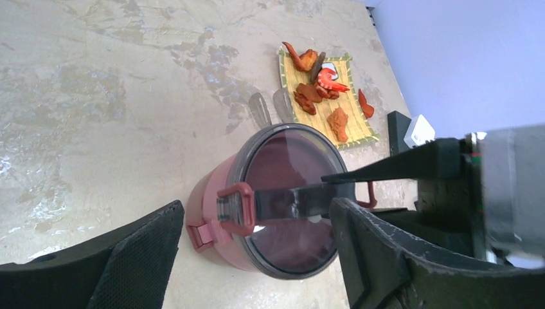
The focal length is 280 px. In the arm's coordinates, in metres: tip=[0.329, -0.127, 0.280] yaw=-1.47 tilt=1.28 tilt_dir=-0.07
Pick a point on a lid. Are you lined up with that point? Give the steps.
Lid: at (288, 154)
Going straight down, the gripper lands at: (167, 242)
Error right in the image: about 0.063 m
Error up in the image: about 0.066 m
Image right, in the arm's axes = (cos(yaw), sin(yaw)) = (cos(-1.47), sin(-1.47)) = (0.101, -0.995)
Image up, in the arm's axes = (-sin(yaw), cos(yaw)) = (0.995, 0.101)
Move = error right * image right + error up * image up = 0.063 * (0.101, -0.995) + 0.066 * (0.995, 0.101) = (0.072, -0.056) m
Goal = tip + move = (0.329, -0.127) + (0.072, -0.056) = (0.401, -0.183) m
Length of the move = sqrt(0.072^2 + (-0.056)^2) = 0.091 m
Lined up (within 0.02 m)? 0.091 >= 0.02, so no
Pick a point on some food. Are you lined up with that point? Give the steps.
Food: at (337, 119)
Going straight down, the gripper lands at: (167, 242)
Error right in the image: about 0.288 m
Error up in the image: about 0.249 m
Image right, in the arm's axes = (cos(yaw), sin(yaw)) = (cos(-1.47), sin(-1.47)) = (0.101, -0.995)
Image up, in the arm's axes = (-sin(yaw), cos(yaw)) = (0.995, 0.101)
Move = error right * image right + error up * image up = 0.288 * (0.101, -0.995) + 0.249 * (0.995, 0.101) = (0.277, -0.261) m
Goal = tip + move = (0.329, -0.127) + (0.277, -0.261) = (0.606, -0.388) m
Length of the move = sqrt(0.277^2 + (-0.261)^2) = 0.381 m
Lined up (within 0.02 m)? 0.381 >= 0.02, so no
